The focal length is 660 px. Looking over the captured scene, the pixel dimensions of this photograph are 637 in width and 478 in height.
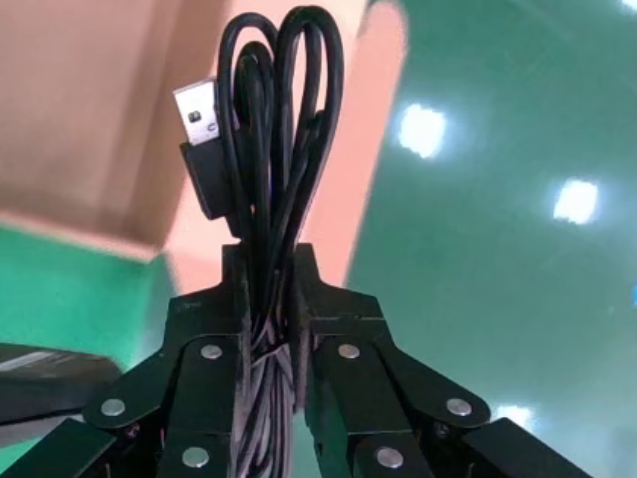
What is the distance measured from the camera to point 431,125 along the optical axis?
65.2cm

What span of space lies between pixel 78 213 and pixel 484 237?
439 mm

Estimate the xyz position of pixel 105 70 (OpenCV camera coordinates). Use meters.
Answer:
(-0.147, -0.116, 0.443)

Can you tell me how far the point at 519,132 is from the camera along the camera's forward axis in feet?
2.42

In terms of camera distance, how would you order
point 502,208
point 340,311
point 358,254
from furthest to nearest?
point 502,208
point 358,254
point 340,311

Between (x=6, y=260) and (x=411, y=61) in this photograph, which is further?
(x=411, y=61)

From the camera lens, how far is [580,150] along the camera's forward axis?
81.4 cm

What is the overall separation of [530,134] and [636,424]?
48.6 centimetres

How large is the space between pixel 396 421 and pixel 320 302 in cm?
3.8

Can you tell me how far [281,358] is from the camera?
0.14m

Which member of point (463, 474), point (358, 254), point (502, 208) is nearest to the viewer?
point (463, 474)

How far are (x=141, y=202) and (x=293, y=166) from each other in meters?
0.34

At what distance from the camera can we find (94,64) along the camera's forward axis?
1.436 feet

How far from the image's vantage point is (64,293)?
1.435 ft

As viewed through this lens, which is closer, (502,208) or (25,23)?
(25,23)

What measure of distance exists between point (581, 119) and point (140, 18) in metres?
0.55

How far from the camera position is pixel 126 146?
1.503 ft

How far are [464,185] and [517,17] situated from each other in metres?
0.18

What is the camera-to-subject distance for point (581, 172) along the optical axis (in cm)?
81.9

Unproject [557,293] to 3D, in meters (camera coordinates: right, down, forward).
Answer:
(0.276, 0.065, 0.816)

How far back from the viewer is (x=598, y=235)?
85.8cm

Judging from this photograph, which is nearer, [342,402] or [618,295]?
[342,402]

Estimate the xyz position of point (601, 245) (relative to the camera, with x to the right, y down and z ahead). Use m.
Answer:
(0.344, 0.009, 0.866)
